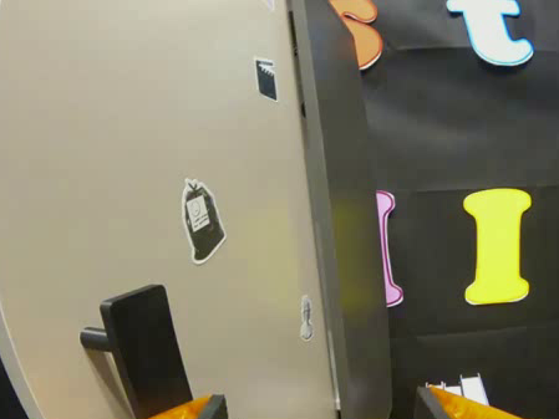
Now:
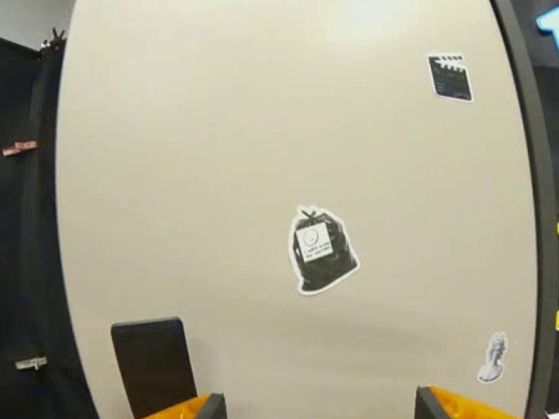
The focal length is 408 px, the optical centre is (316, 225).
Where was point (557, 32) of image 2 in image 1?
[467, 13]
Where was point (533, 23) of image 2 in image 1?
[442, 5]
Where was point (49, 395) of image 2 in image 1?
hidden
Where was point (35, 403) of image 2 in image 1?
hidden
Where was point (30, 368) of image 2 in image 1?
hidden
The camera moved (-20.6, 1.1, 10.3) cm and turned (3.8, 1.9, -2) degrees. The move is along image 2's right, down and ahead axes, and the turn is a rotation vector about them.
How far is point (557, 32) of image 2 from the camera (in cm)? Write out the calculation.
In image 1: (467, 13)
Lens distortion: too large to triangulate
Depth by eye ≈ 72.8 cm
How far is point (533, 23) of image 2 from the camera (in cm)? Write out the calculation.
In image 1: (442, 5)
Lens distortion: too large to triangulate
Depth by eye ≈ 73.8 cm
